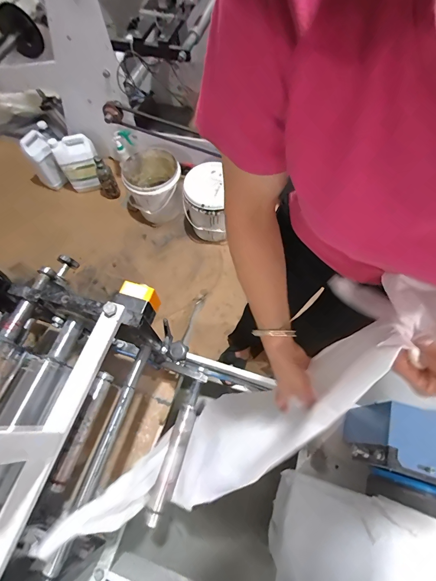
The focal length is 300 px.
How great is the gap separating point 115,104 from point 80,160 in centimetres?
35.4

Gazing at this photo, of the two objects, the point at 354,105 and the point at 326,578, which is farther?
the point at 326,578

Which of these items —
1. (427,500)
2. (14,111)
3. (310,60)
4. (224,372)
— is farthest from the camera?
(14,111)

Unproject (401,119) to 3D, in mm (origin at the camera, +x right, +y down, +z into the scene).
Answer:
(104, -97, 172)

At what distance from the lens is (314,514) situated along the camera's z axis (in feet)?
2.308

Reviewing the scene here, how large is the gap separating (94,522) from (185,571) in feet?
1.681

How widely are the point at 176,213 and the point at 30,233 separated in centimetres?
71.7

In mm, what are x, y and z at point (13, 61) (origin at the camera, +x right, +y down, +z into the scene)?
(-1063, -1192, 1569)

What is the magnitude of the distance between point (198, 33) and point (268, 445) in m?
1.425

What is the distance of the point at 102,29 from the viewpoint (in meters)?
1.133

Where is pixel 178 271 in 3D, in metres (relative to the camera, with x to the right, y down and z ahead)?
(-0.183, -0.088, 1.412)

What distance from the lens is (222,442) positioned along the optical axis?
0.618 metres

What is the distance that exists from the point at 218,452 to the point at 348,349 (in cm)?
36.5

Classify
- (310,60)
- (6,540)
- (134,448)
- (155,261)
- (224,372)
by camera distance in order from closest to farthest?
(310,60)
(6,540)
(134,448)
(224,372)
(155,261)

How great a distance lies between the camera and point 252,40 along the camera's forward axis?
0.629ft

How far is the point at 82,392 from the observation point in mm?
547

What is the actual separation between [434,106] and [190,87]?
6.234ft

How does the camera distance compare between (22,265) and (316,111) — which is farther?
(22,265)

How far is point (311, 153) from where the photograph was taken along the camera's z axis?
0.718 ft

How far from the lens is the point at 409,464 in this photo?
59.8cm

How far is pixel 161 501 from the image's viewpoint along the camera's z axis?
2.493 ft

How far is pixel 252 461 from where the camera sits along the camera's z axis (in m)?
0.538

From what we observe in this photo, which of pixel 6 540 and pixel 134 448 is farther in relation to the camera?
pixel 134 448
